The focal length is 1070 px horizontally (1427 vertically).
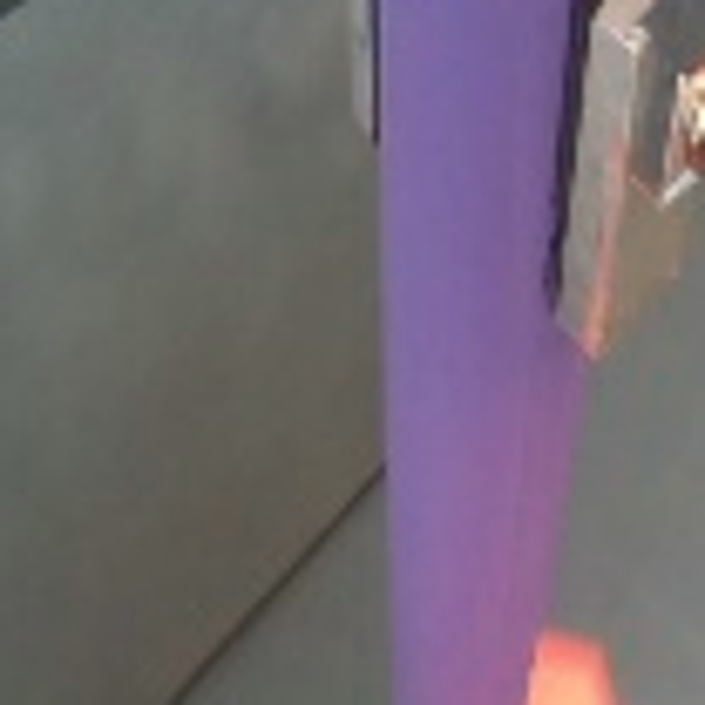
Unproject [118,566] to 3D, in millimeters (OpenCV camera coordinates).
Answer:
(-94, 65, 439)

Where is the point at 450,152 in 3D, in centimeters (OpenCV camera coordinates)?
(1.3, -2.0, 14.0)

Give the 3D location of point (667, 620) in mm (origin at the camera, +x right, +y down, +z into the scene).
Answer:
(138, 88, 454)

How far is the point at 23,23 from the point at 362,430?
0.192 metres

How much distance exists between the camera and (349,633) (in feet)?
1.521

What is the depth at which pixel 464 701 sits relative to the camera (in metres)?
0.219

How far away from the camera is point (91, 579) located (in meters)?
0.433

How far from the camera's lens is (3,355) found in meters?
0.419

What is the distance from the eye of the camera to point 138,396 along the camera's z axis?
443 mm

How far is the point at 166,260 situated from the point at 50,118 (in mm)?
61

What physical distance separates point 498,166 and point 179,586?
0.337 m

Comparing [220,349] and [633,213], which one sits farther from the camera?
[220,349]

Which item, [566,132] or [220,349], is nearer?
[566,132]

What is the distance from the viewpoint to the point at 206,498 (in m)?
0.457

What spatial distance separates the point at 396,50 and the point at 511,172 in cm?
1.9

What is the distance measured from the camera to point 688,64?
0.364 feet

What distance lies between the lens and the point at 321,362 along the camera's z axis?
1.585 feet

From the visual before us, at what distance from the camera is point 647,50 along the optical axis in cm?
11.1

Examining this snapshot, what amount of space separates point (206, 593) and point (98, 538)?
1.96 inches

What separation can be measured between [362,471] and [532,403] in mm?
326
